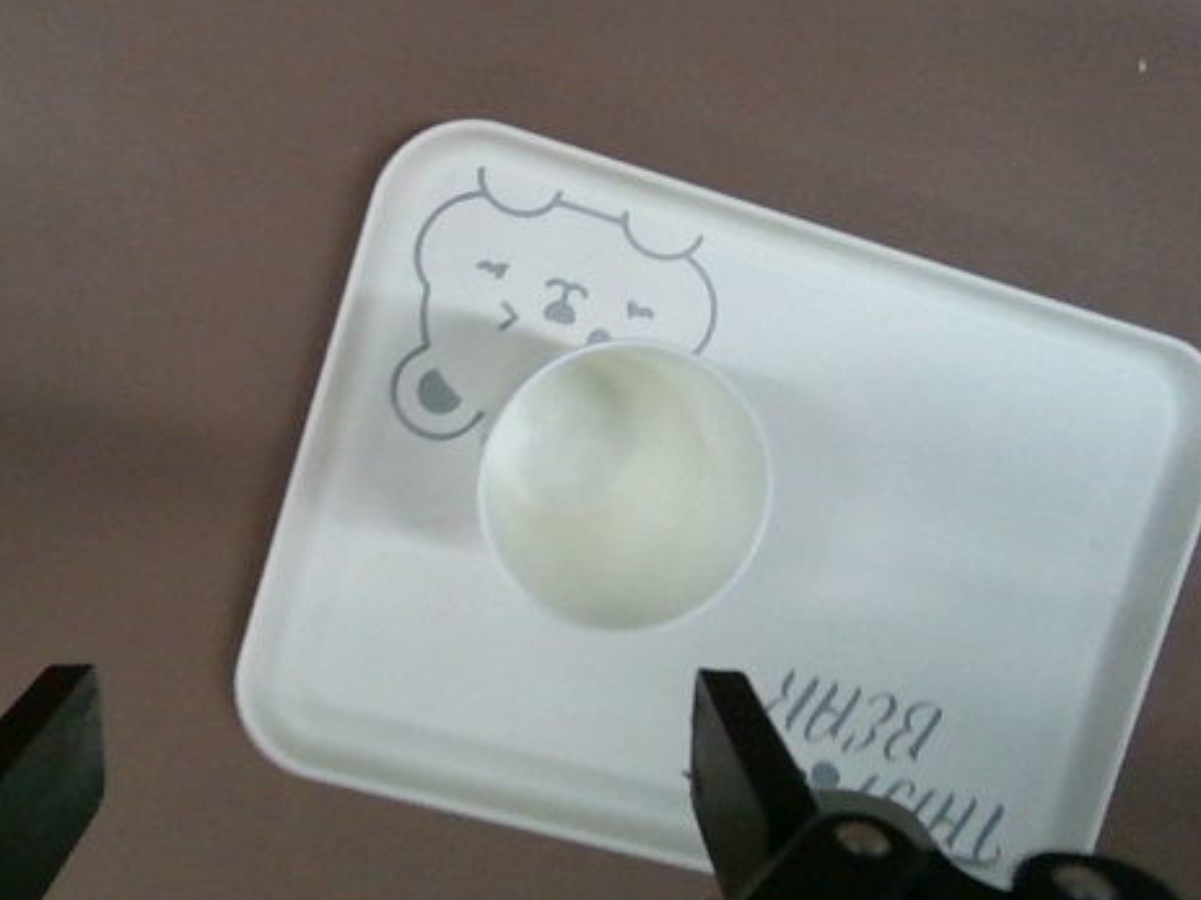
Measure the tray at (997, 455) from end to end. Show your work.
True size ≈ 30.9 cm
Opposite edges: (310, 420), (1145, 686)
Apparent size = √((1145 - 310)² + (686 - 420)²) = 876 px
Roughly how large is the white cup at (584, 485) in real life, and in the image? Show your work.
True size ≈ 10.0 cm
Opposite edges: (478, 485), (769, 485)
Apparent size = 769 - 478 = 291 px
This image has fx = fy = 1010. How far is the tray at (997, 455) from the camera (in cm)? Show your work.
Distance = focal length × true size / apparent size = 1010 × 30.9 / 876 = 35.6 cm
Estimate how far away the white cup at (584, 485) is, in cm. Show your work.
Distance = focal length × true size / apparent size = 1010 × 10.0 / 291 = 34.7 cm
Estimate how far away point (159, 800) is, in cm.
33.7
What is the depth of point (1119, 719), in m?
0.355
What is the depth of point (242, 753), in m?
0.338
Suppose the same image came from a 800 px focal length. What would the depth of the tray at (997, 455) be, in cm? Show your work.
Distance = focal length × true size / apparent size = 800 × 30.9 / 876 = 28.2 cm
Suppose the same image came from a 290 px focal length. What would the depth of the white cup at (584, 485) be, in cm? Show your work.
Distance = focal length × true size / apparent size = 290 × 10.0 / 291 = 10.0 cm
